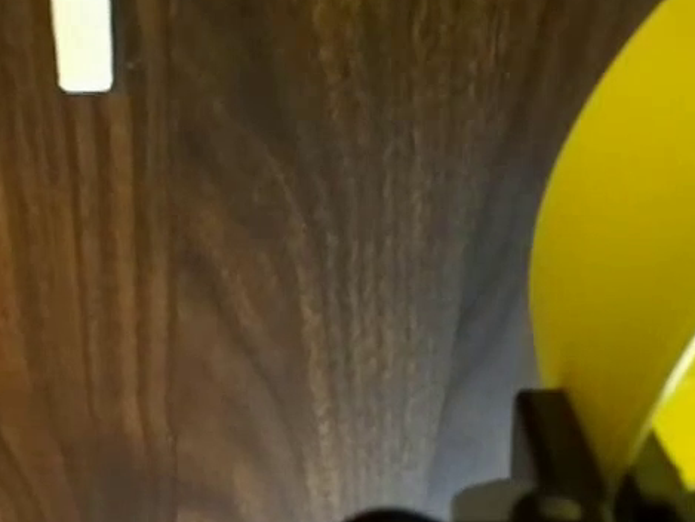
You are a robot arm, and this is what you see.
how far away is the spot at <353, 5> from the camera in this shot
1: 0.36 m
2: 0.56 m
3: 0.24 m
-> 3
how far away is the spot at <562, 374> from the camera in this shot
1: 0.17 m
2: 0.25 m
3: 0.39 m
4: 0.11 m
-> 1
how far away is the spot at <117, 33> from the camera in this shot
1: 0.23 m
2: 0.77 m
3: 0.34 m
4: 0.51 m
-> 1
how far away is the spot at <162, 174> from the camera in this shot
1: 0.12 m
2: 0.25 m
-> 2
